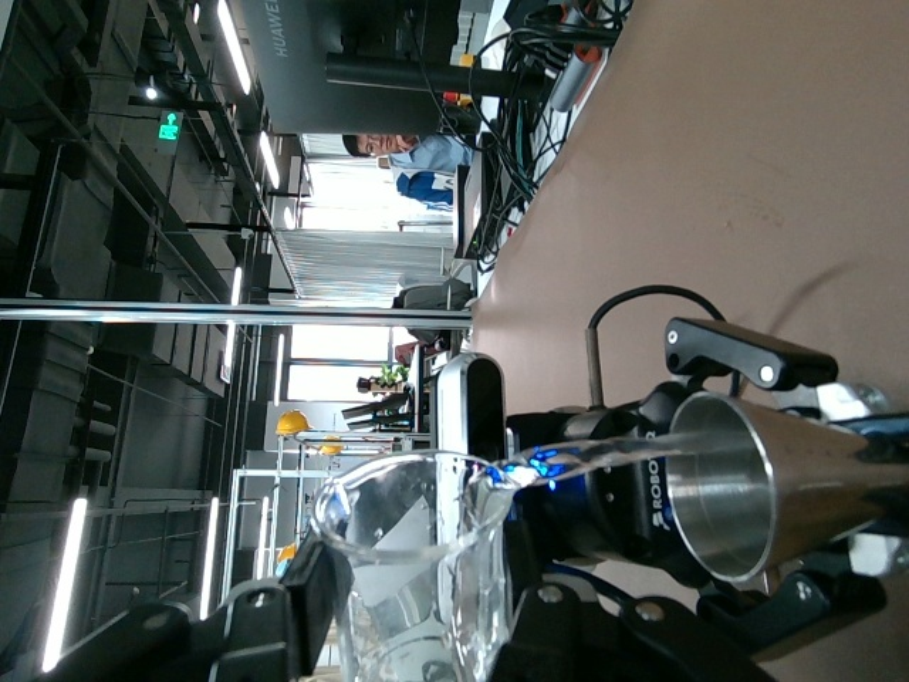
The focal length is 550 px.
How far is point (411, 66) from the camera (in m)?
0.81
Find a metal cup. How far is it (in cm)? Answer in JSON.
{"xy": [781, 483], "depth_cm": 12.7}
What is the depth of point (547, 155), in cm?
82.8
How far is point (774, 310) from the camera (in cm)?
31.6
